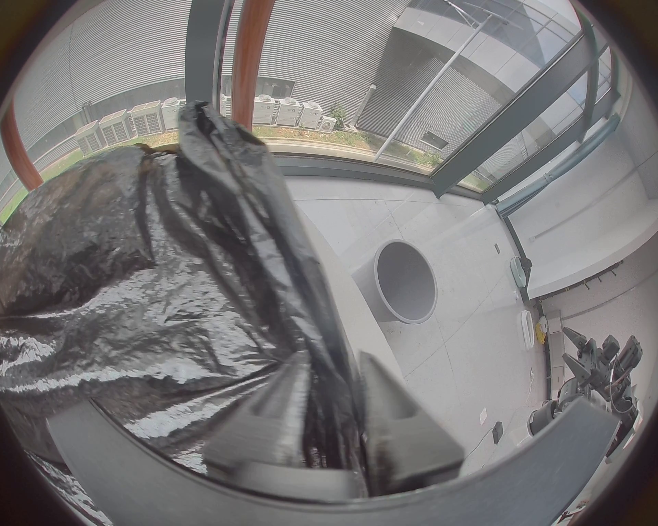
how far away is the point at (375, 141) from the camera in this shot
Report lengths in centimeters. Roughly is fine.
76 cm.
Does the point at (309, 101) lie farther from the camera than the point at (458, 322)?
No.
Which one is farther, camera-wise: the point at (446, 202) or the point at (337, 242)?
The point at (446, 202).
What's the depth of the point at (401, 303) in this frame? Report lengths in centimeters. Roughly is fine.
51 cm.
What's the z-distance of the point at (379, 198) from the camera? Report lengths in centimeters. Roughly is fine.
87 cm.
In the actual world, the point at (309, 101) is how far from the point at (337, 242)? Report lengths in centimeters. Roughly is fine.
55 cm.
